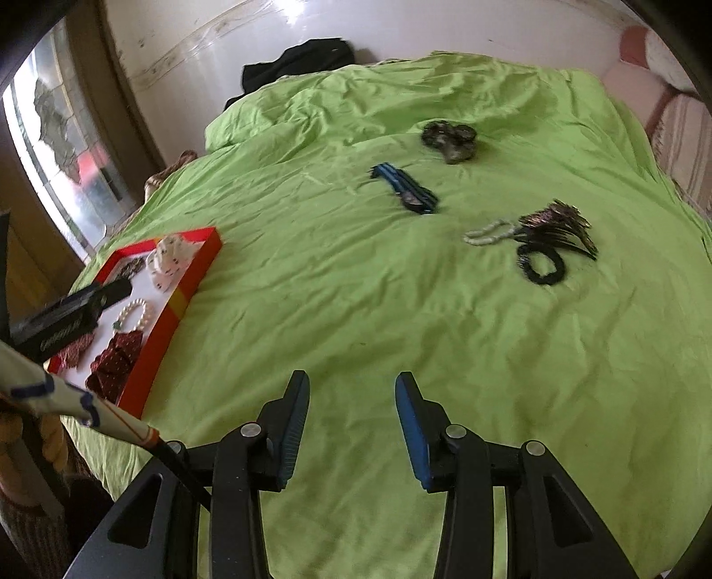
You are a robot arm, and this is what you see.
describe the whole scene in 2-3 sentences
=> A rumpled green sheet covers a bed, with a few small accessories lying towards the back and right side. A red-edged box with a white inside sits on the left and holds scrunchies and a pearl-like bracelet. Open black gripper jaws are at the bottom, and part of another device with a hand near it shows at the left edge.
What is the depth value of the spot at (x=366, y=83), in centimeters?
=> about 43.4 cm
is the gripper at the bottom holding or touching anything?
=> No, its two black jaws are open with nothing between them.
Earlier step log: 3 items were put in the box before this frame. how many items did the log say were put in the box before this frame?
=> 3 items
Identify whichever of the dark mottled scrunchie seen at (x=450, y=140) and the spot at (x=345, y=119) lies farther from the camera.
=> the spot at (x=345, y=119)
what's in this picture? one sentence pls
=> A wrist-camera view of a bed with a green sheet, with hair accessories and bracelets scattered on it and a red-edged box of similar items on the left.
